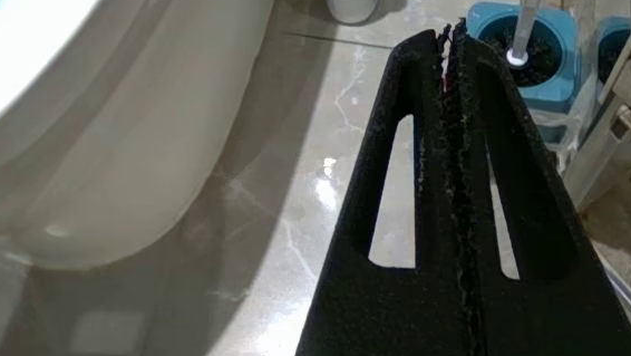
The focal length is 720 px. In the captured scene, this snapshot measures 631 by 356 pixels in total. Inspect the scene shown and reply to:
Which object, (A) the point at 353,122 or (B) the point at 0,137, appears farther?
(A) the point at 353,122

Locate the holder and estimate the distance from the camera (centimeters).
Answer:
(546,58), 61.6 centimeters

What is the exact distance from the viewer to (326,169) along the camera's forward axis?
78.3 cm

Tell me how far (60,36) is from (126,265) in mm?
412

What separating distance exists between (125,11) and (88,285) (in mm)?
403

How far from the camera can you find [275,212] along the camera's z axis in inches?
30.31

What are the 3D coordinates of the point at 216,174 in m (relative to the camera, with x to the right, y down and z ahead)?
(-0.108, -0.006, 0.792)

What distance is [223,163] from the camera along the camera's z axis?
2.609 ft

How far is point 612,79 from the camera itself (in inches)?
19.10

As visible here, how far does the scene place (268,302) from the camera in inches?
28.98

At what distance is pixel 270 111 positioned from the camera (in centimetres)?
81.4

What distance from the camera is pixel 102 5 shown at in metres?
0.407

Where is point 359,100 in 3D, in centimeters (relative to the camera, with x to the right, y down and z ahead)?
(4.9, -8.9, 80.6)

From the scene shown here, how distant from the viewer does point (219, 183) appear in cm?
78.8

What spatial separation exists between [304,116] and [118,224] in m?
0.231

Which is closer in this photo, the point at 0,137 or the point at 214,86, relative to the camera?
the point at 0,137

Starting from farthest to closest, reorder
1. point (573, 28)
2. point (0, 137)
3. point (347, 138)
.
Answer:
point (347, 138), point (573, 28), point (0, 137)

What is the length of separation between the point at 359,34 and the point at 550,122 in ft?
0.964
